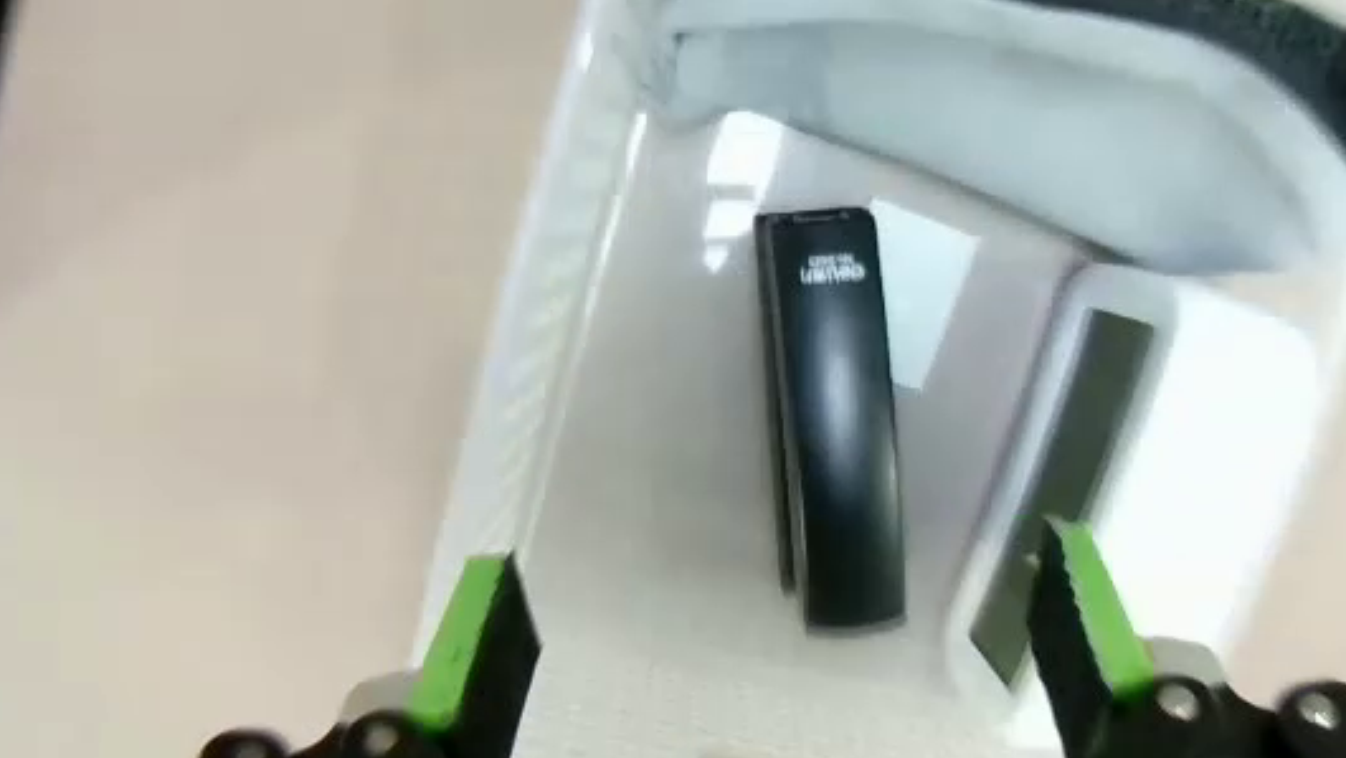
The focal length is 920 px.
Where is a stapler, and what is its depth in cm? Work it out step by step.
Position in the image: (830, 429)
Endpoints: (772, 425), (894, 415)
Span in the image = √((894 - 772)² + (425 - 415)²) = 122 px
Real span ≈ 3.4 cm
Depth = focal length · real span / span in the image = 920 · 3.4 / 122 = 25.6 cm
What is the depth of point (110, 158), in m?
0.265
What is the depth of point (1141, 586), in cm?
21.6
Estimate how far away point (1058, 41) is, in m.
0.173
